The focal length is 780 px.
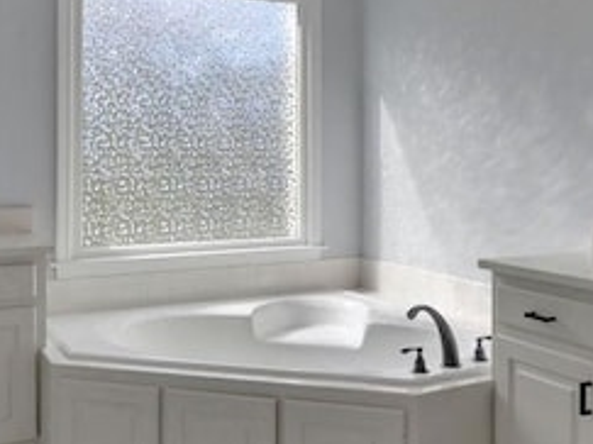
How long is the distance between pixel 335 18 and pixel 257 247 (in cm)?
122

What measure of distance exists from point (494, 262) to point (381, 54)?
5.49ft

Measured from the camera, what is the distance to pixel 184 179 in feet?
12.0

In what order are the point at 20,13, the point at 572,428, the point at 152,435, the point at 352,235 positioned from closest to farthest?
the point at 572,428 < the point at 152,435 < the point at 20,13 < the point at 352,235

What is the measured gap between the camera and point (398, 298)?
3.67 metres

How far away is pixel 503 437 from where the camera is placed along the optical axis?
244 centimetres

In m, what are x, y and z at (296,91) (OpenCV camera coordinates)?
(0.00, -0.66, 3.88)

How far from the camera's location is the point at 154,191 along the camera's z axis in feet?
11.8

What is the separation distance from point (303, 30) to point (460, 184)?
1151mm

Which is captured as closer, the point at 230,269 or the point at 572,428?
the point at 572,428

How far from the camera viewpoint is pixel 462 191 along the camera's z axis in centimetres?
332

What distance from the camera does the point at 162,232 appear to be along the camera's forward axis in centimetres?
364

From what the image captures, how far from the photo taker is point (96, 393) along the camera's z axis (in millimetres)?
2686

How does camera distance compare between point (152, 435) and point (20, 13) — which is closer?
point (152, 435)

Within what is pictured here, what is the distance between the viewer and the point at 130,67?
11.5ft

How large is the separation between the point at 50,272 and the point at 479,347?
1.82 meters

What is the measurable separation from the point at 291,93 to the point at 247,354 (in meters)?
1.31

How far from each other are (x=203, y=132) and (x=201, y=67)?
1.01 feet

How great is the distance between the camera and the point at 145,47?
3.52 m

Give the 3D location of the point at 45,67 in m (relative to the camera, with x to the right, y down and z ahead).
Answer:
(-1.05, -0.66, 3.31)

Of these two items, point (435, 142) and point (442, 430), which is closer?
point (442, 430)

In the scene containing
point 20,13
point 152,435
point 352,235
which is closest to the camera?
point 152,435

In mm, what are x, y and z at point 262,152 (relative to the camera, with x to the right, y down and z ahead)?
(-162, -349, 3832)
